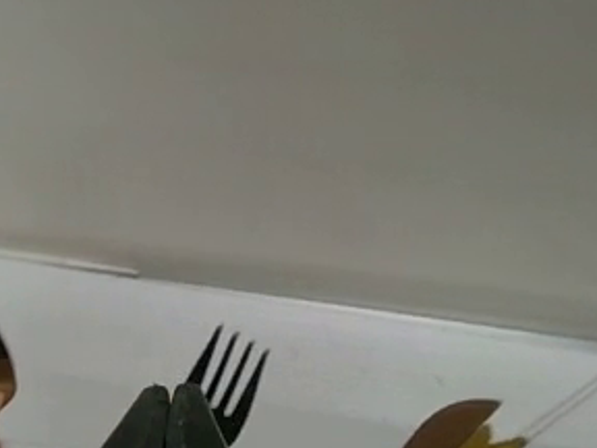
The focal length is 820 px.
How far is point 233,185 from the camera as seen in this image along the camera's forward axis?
0.443 metres

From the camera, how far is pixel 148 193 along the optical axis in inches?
17.85

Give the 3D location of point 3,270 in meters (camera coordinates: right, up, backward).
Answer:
(-0.187, -0.029, -0.501)

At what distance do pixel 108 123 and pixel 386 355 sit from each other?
0.721 feet

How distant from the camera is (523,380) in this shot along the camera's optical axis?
19.97 inches

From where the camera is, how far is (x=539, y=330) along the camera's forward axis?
541 mm

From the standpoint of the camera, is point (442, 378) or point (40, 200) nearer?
point (40, 200)

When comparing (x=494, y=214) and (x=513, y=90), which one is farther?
(x=494, y=214)

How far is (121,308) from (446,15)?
265 millimetres

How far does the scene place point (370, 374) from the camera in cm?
49.6

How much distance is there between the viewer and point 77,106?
1.312 ft

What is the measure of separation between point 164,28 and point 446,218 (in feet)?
0.607

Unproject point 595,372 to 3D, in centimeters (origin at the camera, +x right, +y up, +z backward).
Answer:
(18.1, -9.2, -51.7)

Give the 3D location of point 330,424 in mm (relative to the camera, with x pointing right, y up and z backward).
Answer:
(18, -116, -474)

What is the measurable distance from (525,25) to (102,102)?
0.192 metres

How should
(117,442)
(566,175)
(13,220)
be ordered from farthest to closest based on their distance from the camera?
(13,220) → (566,175) → (117,442)

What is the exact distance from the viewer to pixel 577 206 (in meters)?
0.435

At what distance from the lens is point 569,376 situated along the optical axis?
51.3 cm

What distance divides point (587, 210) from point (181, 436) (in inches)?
14.41

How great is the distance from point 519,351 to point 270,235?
6.82 inches

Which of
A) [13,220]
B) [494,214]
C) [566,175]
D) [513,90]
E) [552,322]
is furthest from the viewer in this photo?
[552,322]

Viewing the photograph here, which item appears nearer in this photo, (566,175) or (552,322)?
(566,175)

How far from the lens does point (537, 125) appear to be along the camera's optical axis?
389 mm
